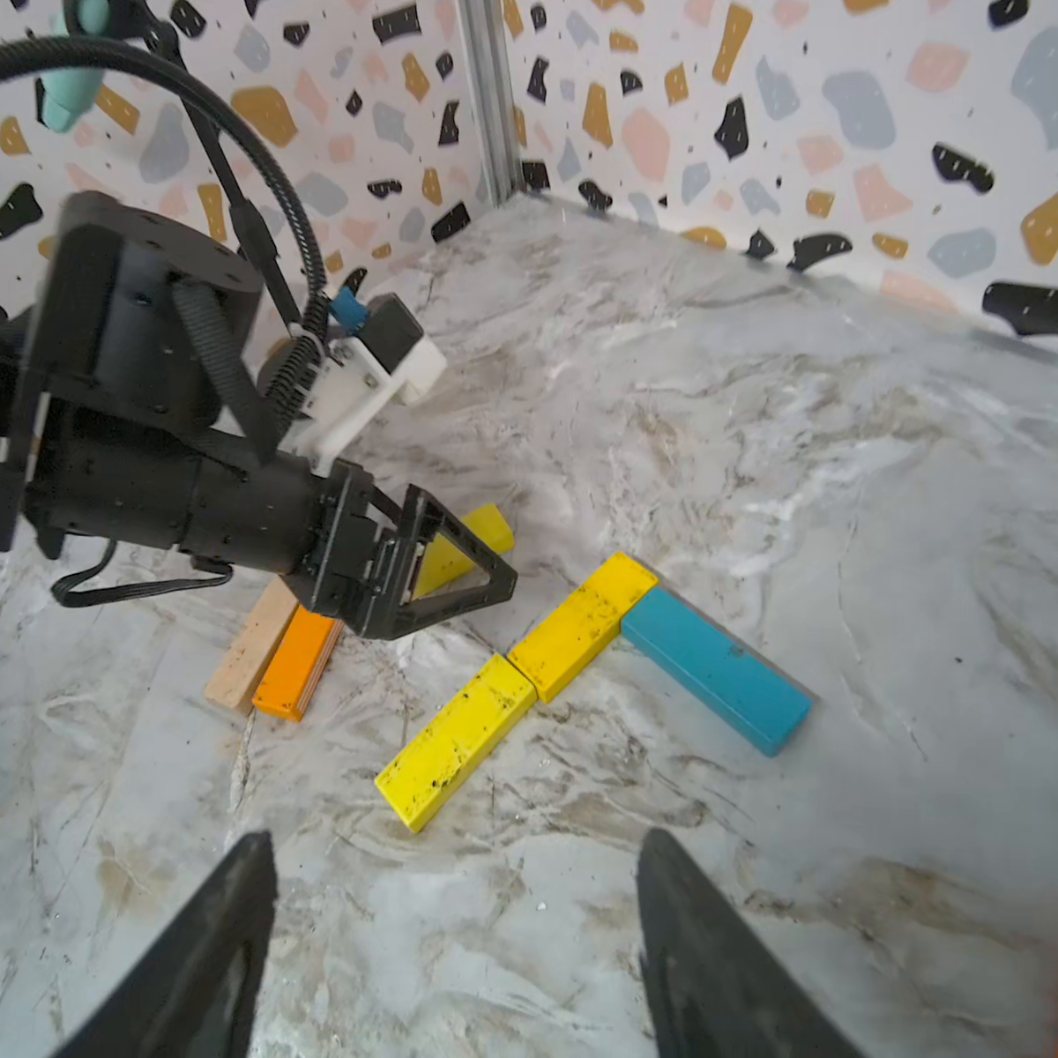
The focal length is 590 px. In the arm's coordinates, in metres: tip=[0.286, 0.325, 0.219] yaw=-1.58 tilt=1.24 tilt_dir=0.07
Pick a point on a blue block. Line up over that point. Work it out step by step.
Blue block: pixel (717, 676)
Where the gripper would land: (566, 1026)
Offset right in the picture ≈ 0.089 m
Offset up in the picture ≈ 0.123 m
Picture right, in the arm's axes = (cos(yaw), sin(yaw)) = (cos(-1.58), sin(-1.58)) = (-0.009, -1.000)
Picture up, in the arm's axes = (-sin(yaw), cos(yaw)) = (1.000, -0.009)
Move = offset right × picture right + offset up × picture up = 0.089 × (-0.009, -1.000) + 0.123 × (1.000, -0.009) = (0.122, -0.090) m
Target = tip + move = (0.286, 0.325) + (0.122, -0.090) = (0.408, 0.235) m
Length of the move = √(0.122² + (-0.090)²) = 0.152 m
Already lined up (within 0.02 m)? 0.152 ≥ 0.02, so no
